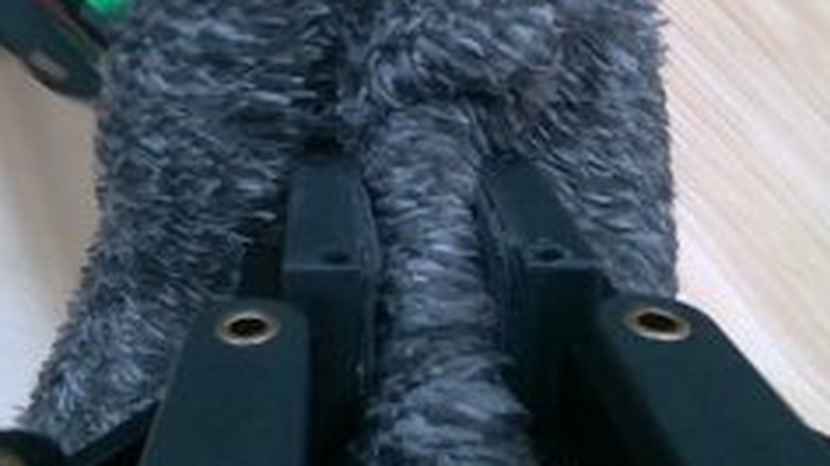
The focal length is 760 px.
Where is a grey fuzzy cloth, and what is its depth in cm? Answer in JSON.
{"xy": [390, 1], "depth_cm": 9.4}
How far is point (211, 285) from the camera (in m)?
0.096
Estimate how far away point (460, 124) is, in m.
0.095
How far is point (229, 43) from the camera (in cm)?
9.1
